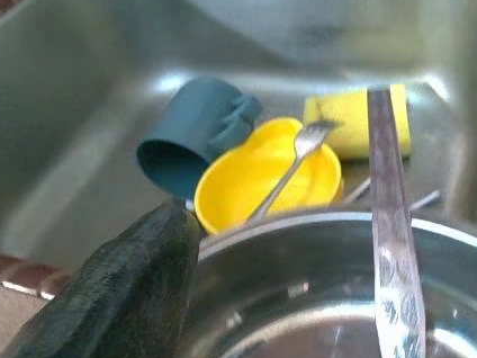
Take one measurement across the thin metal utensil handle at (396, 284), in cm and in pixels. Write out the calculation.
Actual size ≈ 1.2 cm
Opposite edges: (375, 286), (419, 283)
Apparent size = √((419 − 375)² + (286 − 283)²) = 44 px
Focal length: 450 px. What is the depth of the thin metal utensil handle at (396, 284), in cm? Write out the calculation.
Distance = focal length × actual size / apparent size = 450 × 1.2 / 44 = 12.3 cm
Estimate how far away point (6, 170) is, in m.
0.38
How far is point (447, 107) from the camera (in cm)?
38.5
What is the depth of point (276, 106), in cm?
44.5
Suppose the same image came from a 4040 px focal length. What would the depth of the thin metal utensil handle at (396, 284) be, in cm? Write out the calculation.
Distance = focal length × actual size / apparent size = 4040 × 1.2 / 44 = 110.2 cm
